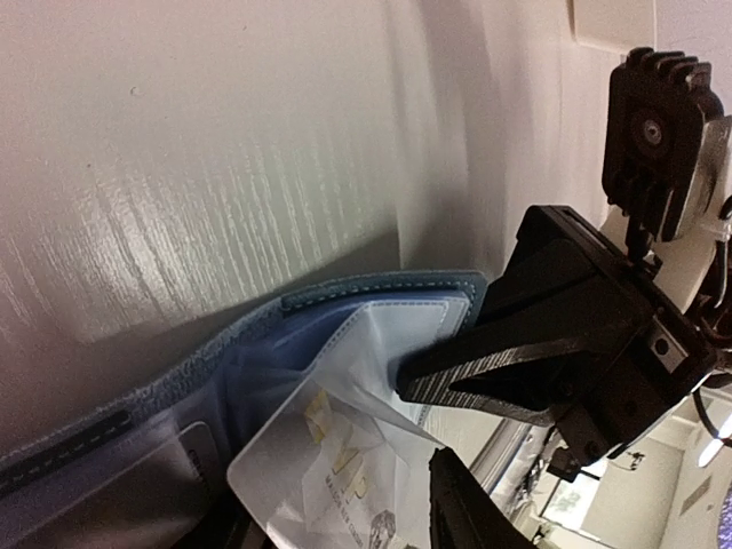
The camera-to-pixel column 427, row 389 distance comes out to 113 millimetres.
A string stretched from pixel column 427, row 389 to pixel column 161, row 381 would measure 76 millimetres.
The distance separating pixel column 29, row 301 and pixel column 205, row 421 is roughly 45 millimetres.
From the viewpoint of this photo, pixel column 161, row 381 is 68 millimetres away.
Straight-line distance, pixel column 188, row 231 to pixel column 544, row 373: 129 millimetres.
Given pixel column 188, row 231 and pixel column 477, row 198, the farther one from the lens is pixel column 477, row 198.
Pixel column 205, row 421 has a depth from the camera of 76 millimetres.
